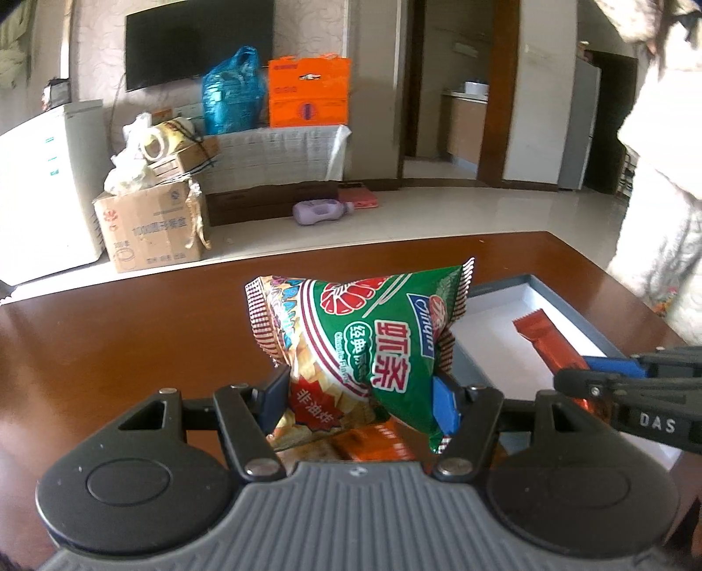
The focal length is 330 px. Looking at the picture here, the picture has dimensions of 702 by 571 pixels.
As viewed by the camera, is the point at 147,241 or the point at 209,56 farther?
the point at 209,56

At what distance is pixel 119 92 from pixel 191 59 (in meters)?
0.564

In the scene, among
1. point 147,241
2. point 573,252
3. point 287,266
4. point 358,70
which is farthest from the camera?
point 358,70

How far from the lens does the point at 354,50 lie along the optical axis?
170.9 centimetres

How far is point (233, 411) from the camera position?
78 mm

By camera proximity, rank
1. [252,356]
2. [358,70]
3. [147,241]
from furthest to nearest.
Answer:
[358,70] > [147,241] > [252,356]

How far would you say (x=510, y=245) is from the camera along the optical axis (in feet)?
1.837

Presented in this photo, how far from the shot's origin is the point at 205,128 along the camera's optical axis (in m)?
1.510

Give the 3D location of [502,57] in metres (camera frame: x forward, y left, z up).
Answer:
(2.061, -1.271, 2.012)

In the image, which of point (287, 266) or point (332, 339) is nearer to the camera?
point (332, 339)

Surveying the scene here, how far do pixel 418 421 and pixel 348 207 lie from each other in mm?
1799

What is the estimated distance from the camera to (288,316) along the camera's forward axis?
137 millimetres

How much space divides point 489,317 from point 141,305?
46.5 centimetres

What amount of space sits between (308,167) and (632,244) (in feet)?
5.175

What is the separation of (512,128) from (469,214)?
3.878 feet

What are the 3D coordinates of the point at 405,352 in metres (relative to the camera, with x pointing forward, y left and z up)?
(0.119, -0.018, -0.024)

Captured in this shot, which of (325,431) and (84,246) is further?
(84,246)

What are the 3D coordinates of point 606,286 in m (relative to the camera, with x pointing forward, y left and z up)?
(0.457, -0.452, 0.005)

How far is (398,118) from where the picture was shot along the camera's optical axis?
2057mm

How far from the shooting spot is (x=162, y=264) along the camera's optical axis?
4.445ft

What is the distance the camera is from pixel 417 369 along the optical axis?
118 mm

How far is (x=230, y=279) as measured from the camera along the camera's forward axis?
439mm

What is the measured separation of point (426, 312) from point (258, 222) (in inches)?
69.88
